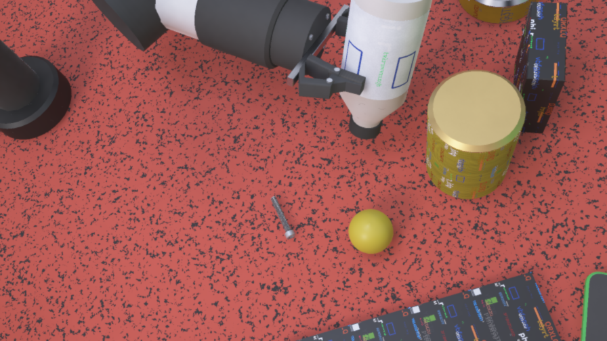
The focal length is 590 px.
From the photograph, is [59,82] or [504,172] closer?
[504,172]

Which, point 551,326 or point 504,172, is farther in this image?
point 504,172

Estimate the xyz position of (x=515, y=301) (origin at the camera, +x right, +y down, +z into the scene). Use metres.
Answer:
(0.176, 0.109, 0.488)

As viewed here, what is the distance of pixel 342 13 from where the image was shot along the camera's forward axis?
52.8 centimetres

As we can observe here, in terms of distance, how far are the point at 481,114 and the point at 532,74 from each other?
6.3cm

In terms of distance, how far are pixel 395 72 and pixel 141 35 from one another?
227mm

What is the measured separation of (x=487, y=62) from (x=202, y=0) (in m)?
0.292

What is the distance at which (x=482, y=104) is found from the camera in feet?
1.497

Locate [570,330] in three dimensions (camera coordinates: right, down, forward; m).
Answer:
(0.219, 0.132, 0.482)

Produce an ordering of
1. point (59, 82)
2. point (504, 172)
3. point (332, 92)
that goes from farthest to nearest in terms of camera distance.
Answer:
1. point (59, 82)
2. point (504, 172)
3. point (332, 92)

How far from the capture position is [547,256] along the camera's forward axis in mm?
509

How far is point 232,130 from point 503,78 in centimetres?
28.0

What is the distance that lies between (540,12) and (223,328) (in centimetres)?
39.2

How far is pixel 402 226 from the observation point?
0.542 metres

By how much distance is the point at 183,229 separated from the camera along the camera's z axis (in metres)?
0.580

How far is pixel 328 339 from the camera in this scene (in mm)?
502

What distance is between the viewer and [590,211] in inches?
20.39

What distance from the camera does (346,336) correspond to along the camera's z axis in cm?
50.1

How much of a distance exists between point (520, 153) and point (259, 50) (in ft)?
0.859

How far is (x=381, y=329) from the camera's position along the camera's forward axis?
1.635 ft

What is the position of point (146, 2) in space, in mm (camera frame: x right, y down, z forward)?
(-136, -146, 508)

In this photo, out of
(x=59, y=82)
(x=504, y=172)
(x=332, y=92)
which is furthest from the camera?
(x=59, y=82)
